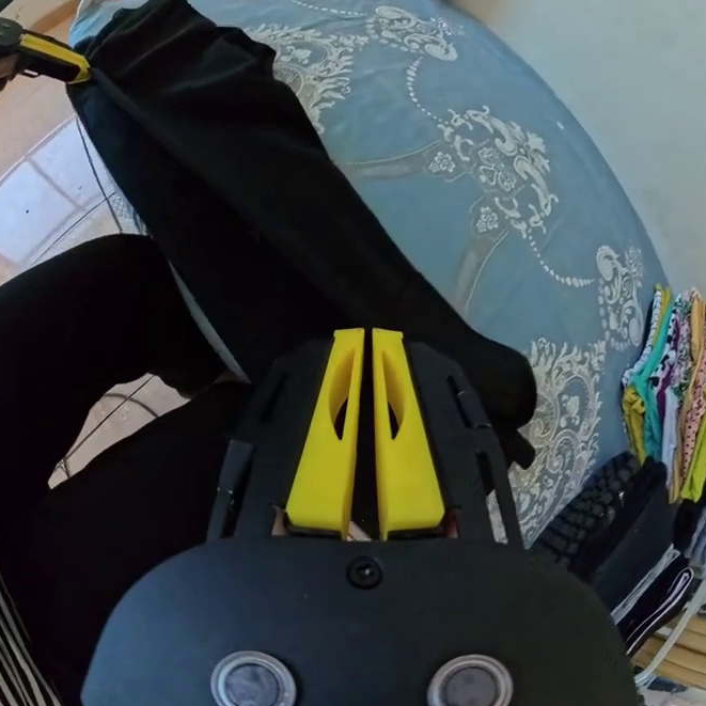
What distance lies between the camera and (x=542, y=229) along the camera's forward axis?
40.3 centimetres

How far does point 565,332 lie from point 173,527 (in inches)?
21.03

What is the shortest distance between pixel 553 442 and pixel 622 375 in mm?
241

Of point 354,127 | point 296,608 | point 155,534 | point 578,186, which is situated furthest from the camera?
point 578,186

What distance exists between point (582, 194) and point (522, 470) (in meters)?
0.536

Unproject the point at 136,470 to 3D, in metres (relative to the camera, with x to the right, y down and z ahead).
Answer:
(-0.181, 0.099, 0.202)

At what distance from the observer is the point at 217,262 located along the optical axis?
0.277 meters

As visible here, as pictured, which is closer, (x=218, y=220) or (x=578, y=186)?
(x=218, y=220)

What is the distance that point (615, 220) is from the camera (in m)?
0.468

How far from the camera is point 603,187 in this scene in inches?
18.46

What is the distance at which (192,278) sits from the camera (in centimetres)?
27.7

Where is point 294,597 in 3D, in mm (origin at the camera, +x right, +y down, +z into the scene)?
(-11, 43, 42)

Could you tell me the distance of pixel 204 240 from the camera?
0.273 m

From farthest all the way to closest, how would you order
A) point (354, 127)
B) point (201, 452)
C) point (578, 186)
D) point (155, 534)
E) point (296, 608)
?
point (578, 186) → point (354, 127) → point (201, 452) → point (155, 534) → point (296, 608)

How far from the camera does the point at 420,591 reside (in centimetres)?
4.3

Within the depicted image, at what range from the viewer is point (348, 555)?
49 mm

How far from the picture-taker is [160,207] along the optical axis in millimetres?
266

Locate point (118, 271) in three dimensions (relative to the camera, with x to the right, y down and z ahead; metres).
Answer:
(-0.238, -0.079, 0.242)

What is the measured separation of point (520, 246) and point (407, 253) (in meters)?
0.194

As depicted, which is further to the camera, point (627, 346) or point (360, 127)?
point (627, 346)

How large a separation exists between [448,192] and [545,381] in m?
0.298

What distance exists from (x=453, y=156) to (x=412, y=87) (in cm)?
15.5

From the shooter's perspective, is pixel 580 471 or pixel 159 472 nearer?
pixel 159 472
